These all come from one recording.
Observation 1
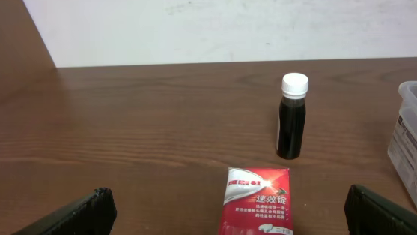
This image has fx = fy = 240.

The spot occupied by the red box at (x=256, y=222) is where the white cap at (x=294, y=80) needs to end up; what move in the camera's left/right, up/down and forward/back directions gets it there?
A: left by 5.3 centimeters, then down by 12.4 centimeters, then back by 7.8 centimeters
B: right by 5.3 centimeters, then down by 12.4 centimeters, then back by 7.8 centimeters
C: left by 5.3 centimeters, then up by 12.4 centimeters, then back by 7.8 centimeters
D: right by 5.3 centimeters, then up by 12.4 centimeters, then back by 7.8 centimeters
A

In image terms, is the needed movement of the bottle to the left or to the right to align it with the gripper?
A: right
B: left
B

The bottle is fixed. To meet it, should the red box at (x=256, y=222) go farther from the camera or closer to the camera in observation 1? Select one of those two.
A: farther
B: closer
A

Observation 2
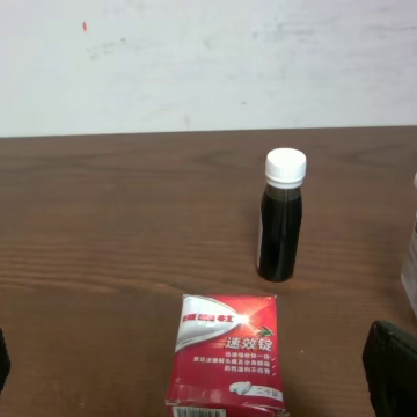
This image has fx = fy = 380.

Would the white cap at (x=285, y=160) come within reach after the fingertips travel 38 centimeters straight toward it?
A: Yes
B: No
A

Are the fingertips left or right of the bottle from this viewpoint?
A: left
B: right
A

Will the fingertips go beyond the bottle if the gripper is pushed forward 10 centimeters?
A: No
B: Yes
A

